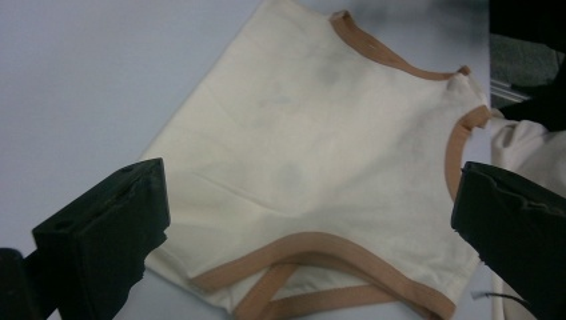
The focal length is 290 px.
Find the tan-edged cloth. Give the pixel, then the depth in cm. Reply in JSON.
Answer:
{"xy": [321, 174], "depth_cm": 20.8}

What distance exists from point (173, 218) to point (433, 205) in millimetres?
174

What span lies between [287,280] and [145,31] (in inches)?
10.34

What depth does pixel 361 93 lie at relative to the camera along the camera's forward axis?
253 mm

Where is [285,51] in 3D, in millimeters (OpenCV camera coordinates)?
(2, -104, 275)

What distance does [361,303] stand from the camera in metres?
0.17

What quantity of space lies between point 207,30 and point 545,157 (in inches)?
13.31

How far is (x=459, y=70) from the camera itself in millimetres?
282

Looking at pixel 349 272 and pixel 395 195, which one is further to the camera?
pixel 395 195

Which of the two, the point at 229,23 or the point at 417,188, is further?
the point at 229,23

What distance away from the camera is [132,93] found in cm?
23.6

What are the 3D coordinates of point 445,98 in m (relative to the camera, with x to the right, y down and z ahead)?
(0.146, -0.056, 0.259)

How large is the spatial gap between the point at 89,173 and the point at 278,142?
132mm

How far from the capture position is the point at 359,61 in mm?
277

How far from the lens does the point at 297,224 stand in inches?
7.34

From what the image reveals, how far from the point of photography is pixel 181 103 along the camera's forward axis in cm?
23.4

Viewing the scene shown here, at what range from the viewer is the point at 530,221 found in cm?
6.3

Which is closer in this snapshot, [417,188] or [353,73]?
[417,188]
